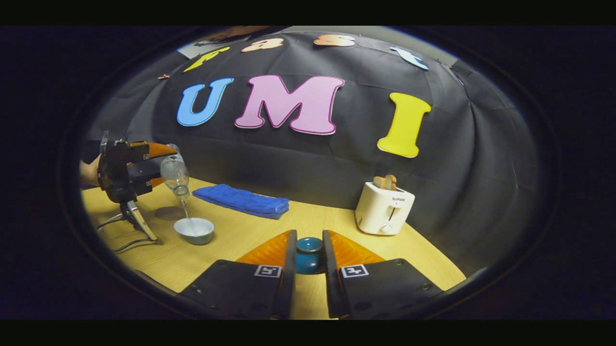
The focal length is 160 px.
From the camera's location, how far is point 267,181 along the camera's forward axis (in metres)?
0.63

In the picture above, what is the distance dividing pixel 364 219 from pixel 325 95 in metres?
0.53

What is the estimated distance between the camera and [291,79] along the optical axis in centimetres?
53.8

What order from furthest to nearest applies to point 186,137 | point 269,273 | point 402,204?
point 186,137
point 402,204
point 269,273

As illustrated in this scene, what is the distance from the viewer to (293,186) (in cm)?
61.7

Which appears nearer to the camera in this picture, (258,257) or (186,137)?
(258,257)

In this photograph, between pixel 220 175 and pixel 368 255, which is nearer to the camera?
pixel 368 255

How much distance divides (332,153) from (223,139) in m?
0.48

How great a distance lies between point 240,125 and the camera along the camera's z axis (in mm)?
564

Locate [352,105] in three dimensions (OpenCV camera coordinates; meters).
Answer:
(0.171, -0.320, 0.522)

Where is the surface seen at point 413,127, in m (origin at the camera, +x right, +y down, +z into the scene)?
(0.425, -0.231, 0.488)

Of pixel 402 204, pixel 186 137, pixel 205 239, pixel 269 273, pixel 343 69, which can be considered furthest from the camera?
pixel 186 137

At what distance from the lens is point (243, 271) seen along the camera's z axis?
0.06 metres

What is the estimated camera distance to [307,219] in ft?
1.55

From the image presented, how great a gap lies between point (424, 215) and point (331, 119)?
63.4 centimetres

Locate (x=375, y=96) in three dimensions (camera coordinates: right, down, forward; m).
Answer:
(0.269, -0.375, 0.504)

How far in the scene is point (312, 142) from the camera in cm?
56.5

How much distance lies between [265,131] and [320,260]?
57.2 centimetres

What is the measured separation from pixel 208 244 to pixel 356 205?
545 millimetres

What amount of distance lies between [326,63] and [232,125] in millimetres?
537

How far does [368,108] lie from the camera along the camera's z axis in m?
0.52

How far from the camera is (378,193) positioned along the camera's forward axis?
0.35m

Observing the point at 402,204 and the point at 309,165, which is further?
the point at 309,165
